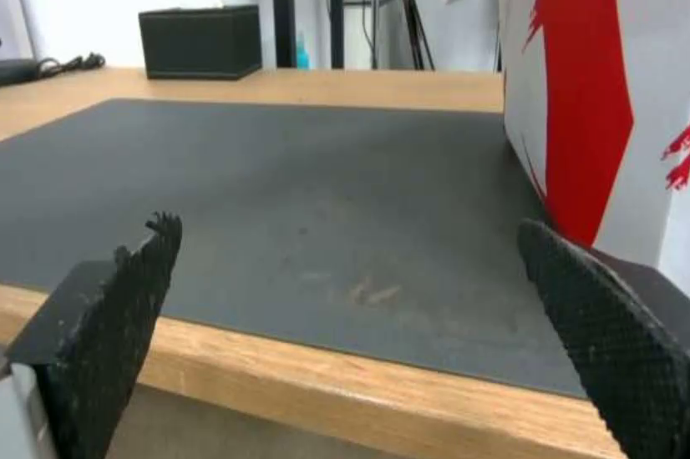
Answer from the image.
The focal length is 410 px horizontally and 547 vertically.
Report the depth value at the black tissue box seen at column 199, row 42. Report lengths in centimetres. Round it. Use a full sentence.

Measured from the camera, the black tissue box seen at column 199, row 42 is 77 centimetres away.

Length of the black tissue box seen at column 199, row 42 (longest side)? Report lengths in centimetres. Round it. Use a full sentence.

The maximum extent of the black tissue box seen at column 199, row 42 is roughly 23 centimetres.

